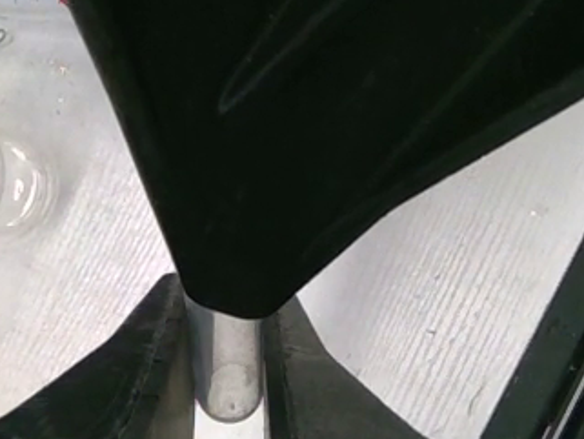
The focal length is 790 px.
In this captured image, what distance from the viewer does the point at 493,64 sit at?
7.8cm

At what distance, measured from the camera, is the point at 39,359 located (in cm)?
36.4

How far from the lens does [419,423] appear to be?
1.208 ft

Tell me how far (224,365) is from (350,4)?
0.072 meters

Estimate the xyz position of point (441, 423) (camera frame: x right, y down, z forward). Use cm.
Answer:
(6.9, 9.4, 36.8)

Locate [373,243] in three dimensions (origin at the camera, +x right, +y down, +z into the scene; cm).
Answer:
(3.8, 1.1, 36.7)

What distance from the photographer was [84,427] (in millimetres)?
79

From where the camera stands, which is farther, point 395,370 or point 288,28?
point 395,370

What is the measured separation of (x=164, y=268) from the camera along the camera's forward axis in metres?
0.366

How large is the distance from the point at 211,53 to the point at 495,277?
31.1 centimetres

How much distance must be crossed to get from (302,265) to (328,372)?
1.4 cm

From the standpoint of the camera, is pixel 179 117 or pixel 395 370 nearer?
pixel 179 117

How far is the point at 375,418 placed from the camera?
84 millimetres

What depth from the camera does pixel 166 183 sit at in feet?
0.292

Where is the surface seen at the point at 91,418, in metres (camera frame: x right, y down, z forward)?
(-0.021, 0.021, 0.081)

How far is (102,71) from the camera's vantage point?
7.7 cm

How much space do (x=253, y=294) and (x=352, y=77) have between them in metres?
0.035

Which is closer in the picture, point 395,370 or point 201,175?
point 201,175

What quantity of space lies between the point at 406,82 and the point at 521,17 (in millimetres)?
13

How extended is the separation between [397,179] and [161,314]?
0.047 meters

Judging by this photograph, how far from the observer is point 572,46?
0.240 ft
